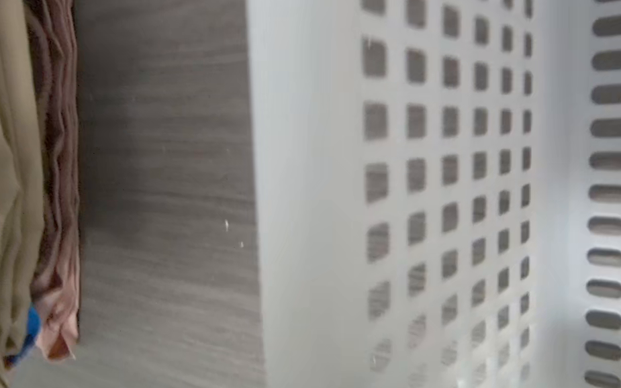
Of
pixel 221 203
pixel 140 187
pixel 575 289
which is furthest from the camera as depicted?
pixel 140 187

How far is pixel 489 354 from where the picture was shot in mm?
116

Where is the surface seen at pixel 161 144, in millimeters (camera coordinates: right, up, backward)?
(-77, 25, -257)

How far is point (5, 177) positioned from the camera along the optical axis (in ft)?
0.724

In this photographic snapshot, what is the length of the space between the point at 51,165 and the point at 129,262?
0.066 m

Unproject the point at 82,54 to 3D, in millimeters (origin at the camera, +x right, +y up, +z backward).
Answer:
(-131, 78, -288)

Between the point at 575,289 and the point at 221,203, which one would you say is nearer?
the point at 575,289

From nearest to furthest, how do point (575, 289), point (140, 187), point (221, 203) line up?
1. point (575, 289)
2. point (221, 203)
3. point (140, 187)

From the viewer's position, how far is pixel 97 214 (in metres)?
0.298

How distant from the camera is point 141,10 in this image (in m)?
0.253

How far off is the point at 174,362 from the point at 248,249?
0.289ft

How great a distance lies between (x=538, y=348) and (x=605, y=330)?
0.072 feet

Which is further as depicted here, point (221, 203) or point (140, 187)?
point (140, 187)

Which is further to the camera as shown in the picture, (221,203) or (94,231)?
(94,231)

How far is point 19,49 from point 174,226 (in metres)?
0.103

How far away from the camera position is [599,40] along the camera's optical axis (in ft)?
0.408

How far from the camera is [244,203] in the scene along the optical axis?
0.743ft

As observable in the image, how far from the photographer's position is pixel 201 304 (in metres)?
0.253

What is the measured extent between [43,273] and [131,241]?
0.053m

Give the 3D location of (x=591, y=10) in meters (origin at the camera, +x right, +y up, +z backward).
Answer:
(0.086, 0.053, -0.125)

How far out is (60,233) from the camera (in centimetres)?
29.0

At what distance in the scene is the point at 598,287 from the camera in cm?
13.4

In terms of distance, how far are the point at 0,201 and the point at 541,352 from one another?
0.754ft
